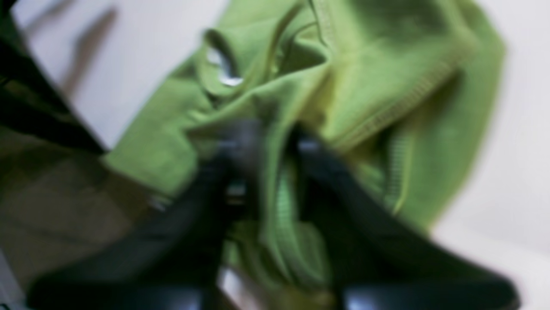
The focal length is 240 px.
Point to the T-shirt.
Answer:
(387, 85)

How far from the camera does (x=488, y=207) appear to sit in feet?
0.504

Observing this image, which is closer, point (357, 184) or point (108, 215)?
point (357, 184)

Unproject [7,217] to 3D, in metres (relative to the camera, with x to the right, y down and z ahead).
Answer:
(-1.081, 0.250, 0.930)

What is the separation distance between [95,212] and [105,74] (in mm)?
960

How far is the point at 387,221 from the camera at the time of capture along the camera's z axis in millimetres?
63

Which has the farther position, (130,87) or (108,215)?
(108,215)

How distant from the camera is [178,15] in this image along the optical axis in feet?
0.598

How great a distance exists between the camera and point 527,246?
14.9cm

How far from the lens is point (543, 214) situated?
5.99 inches

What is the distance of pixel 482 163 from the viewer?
0.158 metres

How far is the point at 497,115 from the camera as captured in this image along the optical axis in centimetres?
16.1

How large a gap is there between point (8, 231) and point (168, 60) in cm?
129.4

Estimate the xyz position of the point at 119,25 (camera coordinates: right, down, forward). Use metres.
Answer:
(-0.123, -0.103, 0.185)

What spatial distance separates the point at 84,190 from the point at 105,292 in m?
1.145

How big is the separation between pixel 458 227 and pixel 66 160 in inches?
48.98

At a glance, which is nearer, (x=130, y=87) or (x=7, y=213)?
(x=130, y=87)

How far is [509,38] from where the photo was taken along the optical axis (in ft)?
0.537
